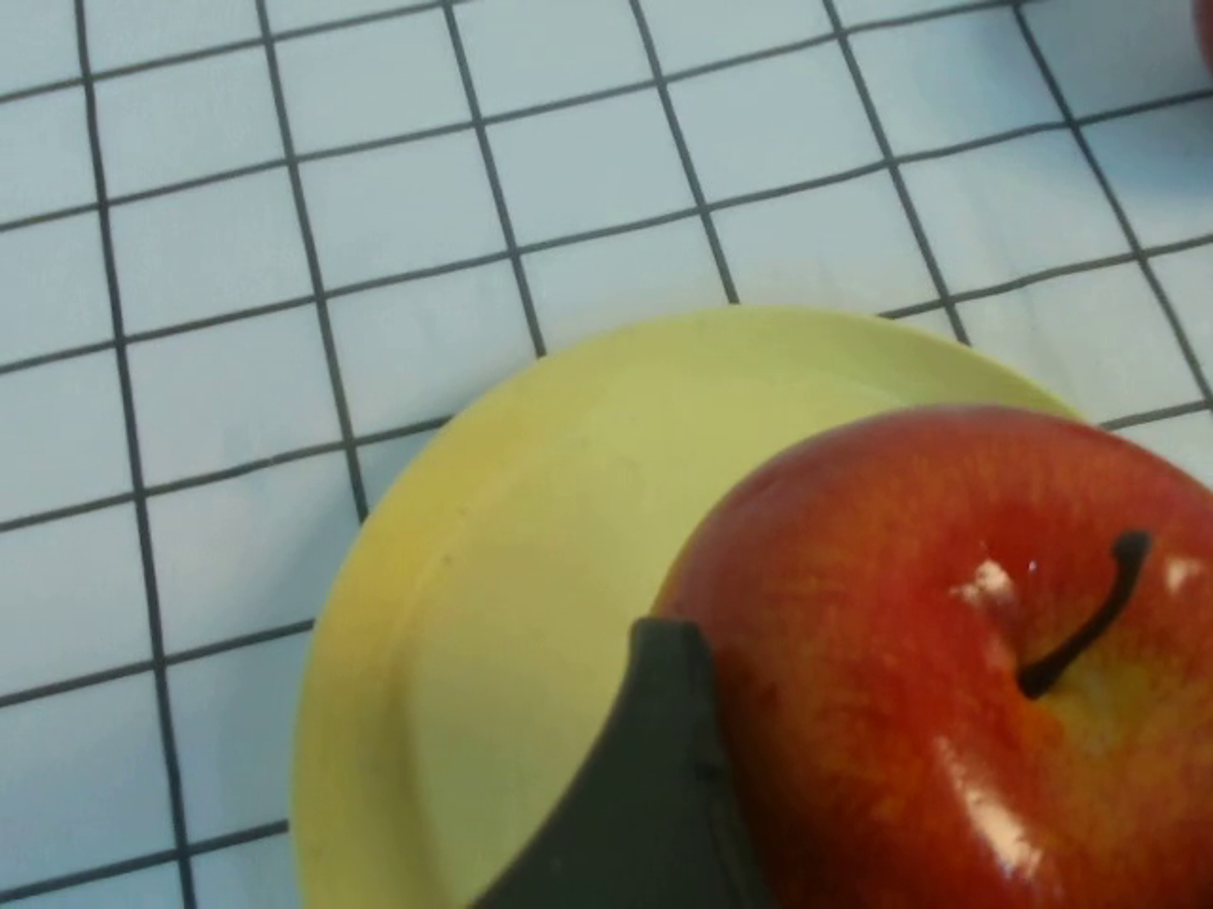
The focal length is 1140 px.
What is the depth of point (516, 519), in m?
0.259
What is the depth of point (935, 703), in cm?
9.6
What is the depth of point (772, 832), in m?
0.099
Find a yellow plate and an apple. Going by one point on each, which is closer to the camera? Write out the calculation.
Yellow plate: pixel (469, 648), depth ≈ 25.0 cm
Apple: pixel (950, 605), depth ≈ 10.5 cm
Compare the depths: 10.5 < 25.0
Answer: apple
